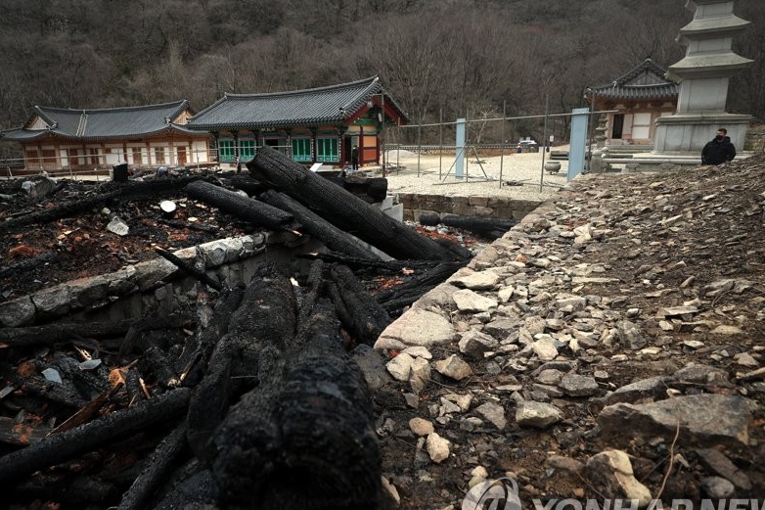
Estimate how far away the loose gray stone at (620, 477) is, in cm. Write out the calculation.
Edges: (607, 449), (640, 504)
Actual size ≈ 20.9 cm
Apparent size = √((640 - 607)² + (504 - 449)²) = 64 px
Focal length ≈ 400 px
Depth = focal length × actual size / apparent size = 400 × 20.9 / 64 = 130.6 cm
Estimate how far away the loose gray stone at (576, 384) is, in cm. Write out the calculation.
Edges: (560, 380), (597, 391)
Actual size ≈ 17.4 cm
Apparent size = √((597 - 560)² + (391 - 380)²) = 39 px
Depth = focal length × actual size / apparent size = 400 × 17.4 / 39 = 178.5 cm
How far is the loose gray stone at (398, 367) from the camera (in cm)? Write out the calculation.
Edges: (401, 352), (401, 382)
Actual size ≈ 15.8 cm
Apparent size = 382 - 352 = 30 px
Depth = focal length × actual size / apparent size = 400 × 15.8 / 30 = 210.7 cm
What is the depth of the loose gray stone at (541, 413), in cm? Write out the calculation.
Edges: (515, 412), (563, 417)
Actual size ≈ 20.0 cm
Apparent size = √((563 - 515)² + (417 - 412)²) = 48 px
Depth = focal length × actual size / apparent size = 400 × 20.0 / 48 = 166.7 cm
